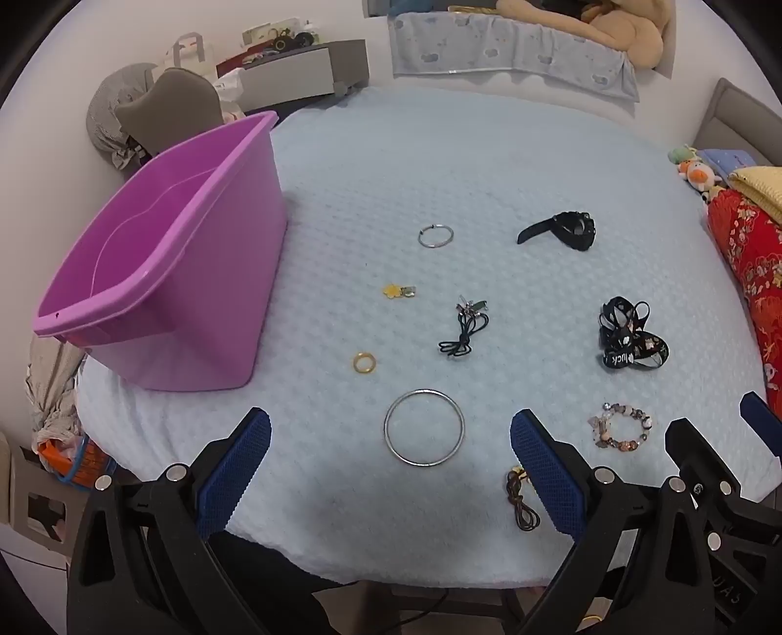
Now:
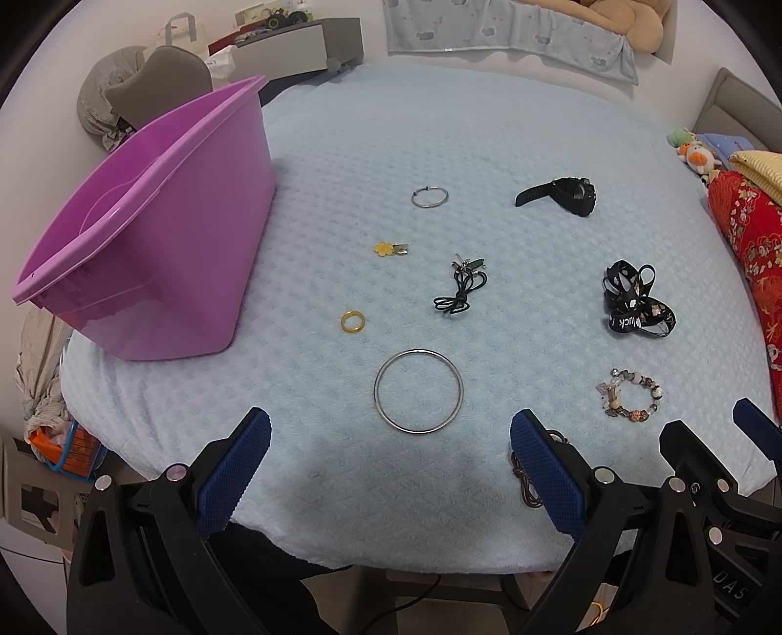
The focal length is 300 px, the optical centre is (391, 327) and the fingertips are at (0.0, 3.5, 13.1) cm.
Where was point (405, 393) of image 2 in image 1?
[412, 430]
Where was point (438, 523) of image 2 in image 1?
[441, 544]
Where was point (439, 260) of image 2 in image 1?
[444, 302]
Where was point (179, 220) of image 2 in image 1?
[204, 273]
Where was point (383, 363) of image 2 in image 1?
[393, 402]
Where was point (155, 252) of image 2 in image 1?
[183, 306]
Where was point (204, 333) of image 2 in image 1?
[224, 370]
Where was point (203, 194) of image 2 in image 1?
[224, 246]
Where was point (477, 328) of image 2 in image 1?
[478, 369]
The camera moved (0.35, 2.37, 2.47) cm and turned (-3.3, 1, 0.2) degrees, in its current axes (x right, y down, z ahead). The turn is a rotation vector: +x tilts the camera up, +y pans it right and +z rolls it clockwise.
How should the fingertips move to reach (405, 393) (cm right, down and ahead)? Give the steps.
Match in image 1: (412, 430)
Lens distortion: too large to triangulate
Depth ≈ 23.7 cm
Right of the camera = (x - centre x) · depth / focal length = (405 - 391) · 23.7 / 300 = 1.1 cm
Down from the camera = (y - centre y) · depth / focal length = (393 - 327) · 23.7 / 300 = 5.2 cm
Offset = (right, down, depth) - fingertips = (1.1, 5.2, 23.7) - (0.0, 3.5, 13.1) = (1.1, 1.7, 10.6) cm
Would the fingertips close on that exact spot? no
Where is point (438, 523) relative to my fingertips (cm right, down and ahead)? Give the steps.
Match in image 1: (441, 544)
Lens distortion: too large to triangulate
Depth ≈ 18.5 cm
Right of the camera ≈ 3.5 cm
Down from the camera ≈ 14.5 cm
Offset = (right, down, depth) - fingertips = (3.5, 14.5, 18.5) - (0.0, 3.5, 13.1) = (3.5, 11.0, 5.4) cm
Would the fingertips close on that exact spot? no
